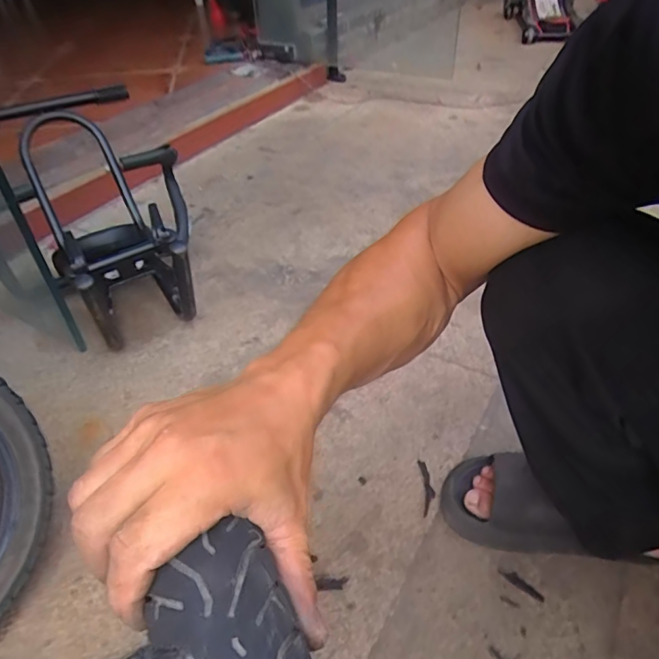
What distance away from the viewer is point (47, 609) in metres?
0.55

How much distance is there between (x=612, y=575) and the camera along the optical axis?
0.55 m

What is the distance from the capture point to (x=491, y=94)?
5.652ft

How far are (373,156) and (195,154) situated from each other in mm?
475

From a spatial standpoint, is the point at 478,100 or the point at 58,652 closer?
the point at 58,652

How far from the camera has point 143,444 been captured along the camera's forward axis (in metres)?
0.23

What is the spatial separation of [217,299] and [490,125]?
102.0 centimetres

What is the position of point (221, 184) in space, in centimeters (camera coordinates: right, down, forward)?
(-26.3, -35.3, 124.2)

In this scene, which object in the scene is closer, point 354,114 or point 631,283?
point 631,283

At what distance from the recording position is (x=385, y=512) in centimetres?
61.7

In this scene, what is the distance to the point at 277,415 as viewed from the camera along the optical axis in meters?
0.25

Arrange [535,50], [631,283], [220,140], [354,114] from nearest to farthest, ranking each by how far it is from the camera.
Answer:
1. [631,283]
2. [220,140]
3. [354,114]
4. [535,50]

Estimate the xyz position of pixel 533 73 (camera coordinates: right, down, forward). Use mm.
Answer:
(744, -933, 1853)

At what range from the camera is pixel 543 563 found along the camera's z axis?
564 mm

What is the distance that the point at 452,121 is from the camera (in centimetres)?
153.4

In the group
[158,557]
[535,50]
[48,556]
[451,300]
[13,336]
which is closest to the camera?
[158,557]

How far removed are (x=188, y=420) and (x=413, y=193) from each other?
1.07m

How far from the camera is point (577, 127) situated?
0.26 m

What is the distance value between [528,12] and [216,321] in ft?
7.25

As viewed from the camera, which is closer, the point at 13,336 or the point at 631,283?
the point at 631,283

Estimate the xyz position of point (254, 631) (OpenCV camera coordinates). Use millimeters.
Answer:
(-29, 117, 198)

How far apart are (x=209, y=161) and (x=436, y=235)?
1096 millimetres

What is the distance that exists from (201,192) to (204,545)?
1099mm
